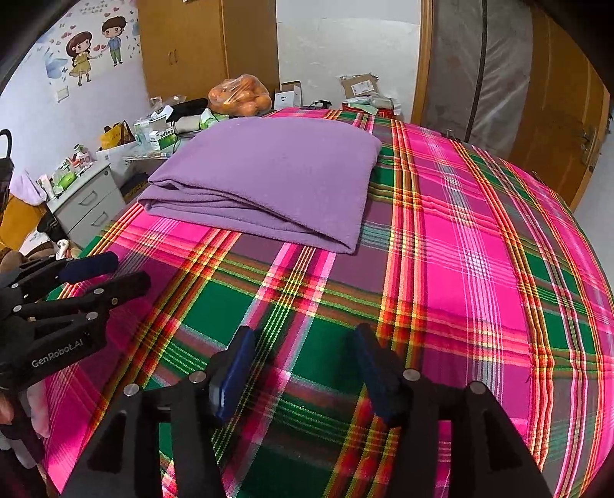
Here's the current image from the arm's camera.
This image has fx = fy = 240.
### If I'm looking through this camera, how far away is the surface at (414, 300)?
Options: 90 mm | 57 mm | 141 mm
141 mm

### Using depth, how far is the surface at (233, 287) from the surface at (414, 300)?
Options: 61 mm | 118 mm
118 mm

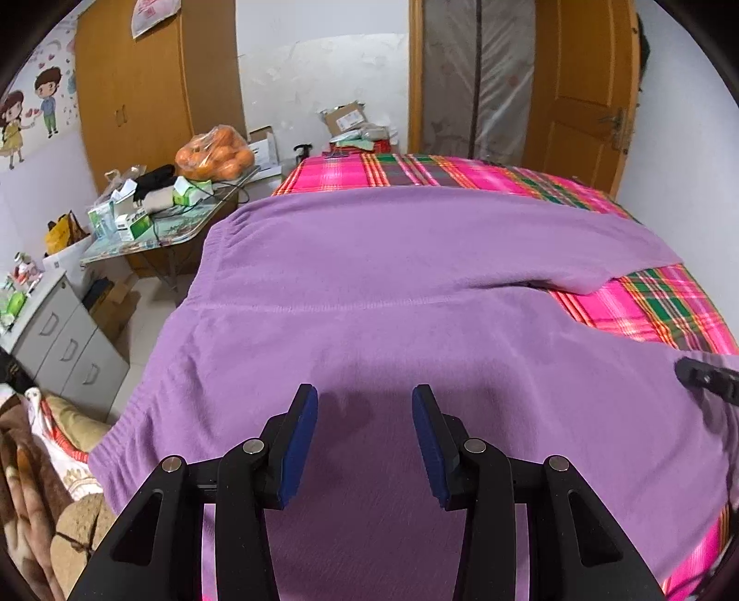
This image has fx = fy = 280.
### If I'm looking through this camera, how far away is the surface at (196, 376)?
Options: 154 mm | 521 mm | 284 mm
154 mm

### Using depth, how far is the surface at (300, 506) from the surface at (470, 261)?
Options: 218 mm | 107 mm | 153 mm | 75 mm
218 mm

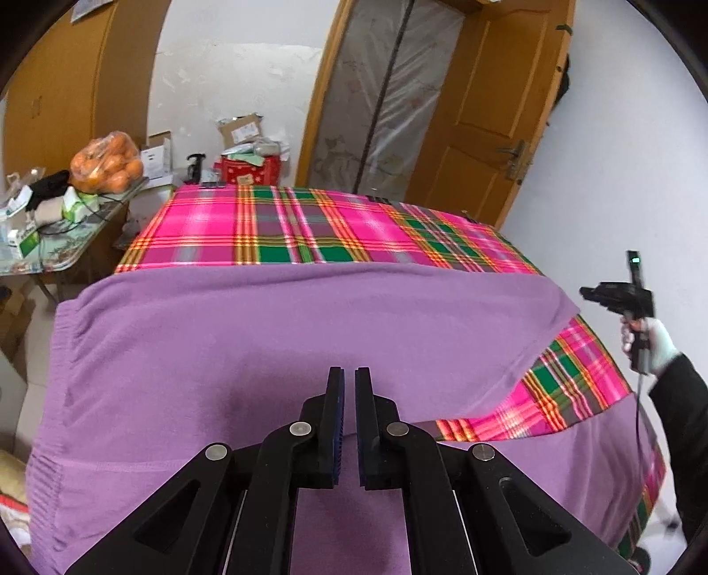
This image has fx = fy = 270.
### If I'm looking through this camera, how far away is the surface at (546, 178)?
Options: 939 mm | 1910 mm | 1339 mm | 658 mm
939 mm

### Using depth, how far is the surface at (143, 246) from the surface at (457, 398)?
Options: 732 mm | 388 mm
388 mm

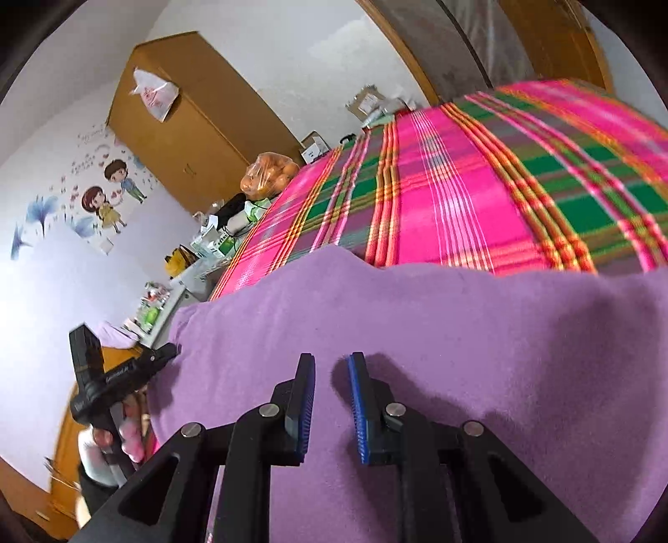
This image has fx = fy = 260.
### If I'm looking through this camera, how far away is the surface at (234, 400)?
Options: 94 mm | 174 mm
174 mm

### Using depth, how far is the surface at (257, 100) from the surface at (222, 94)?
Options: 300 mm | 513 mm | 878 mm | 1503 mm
300 mm

